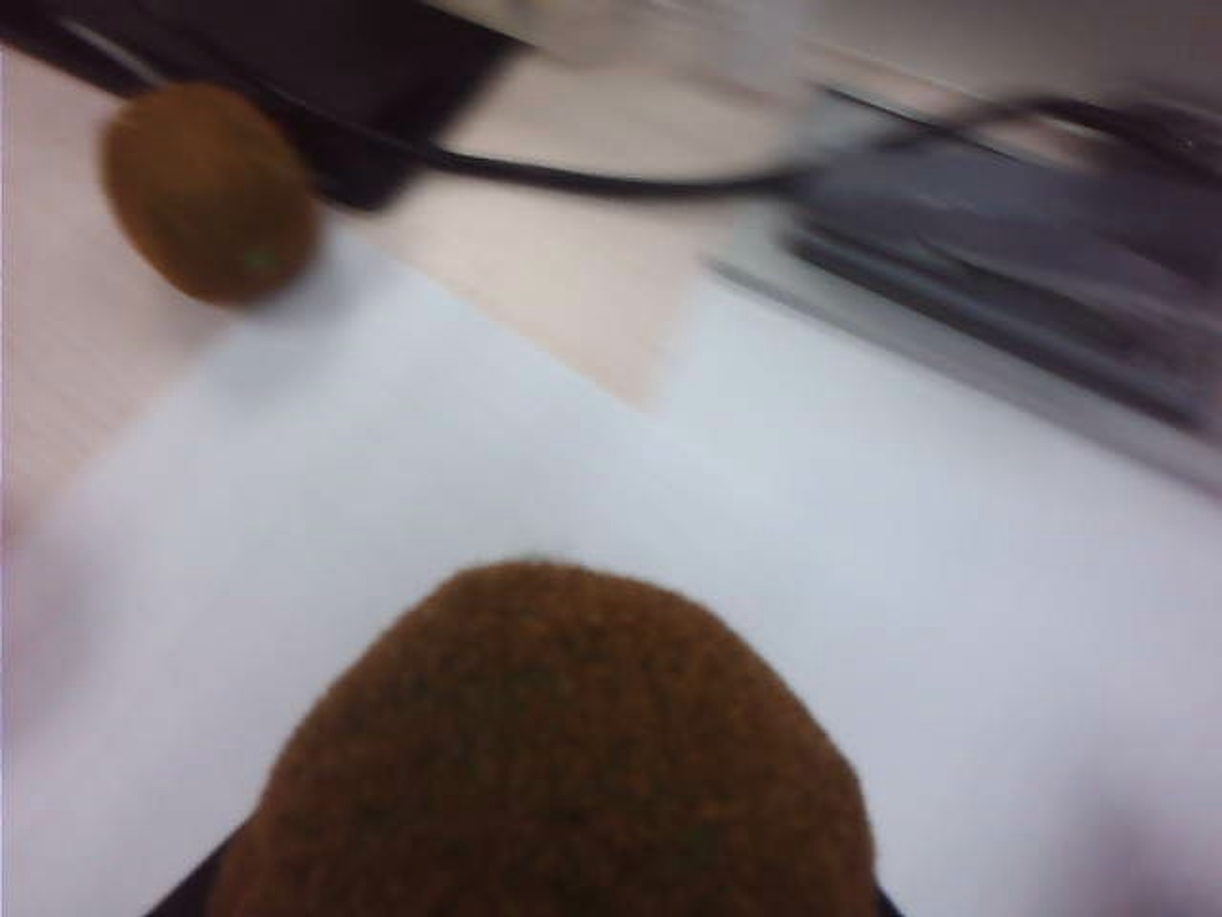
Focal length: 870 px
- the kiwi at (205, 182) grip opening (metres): 0.058
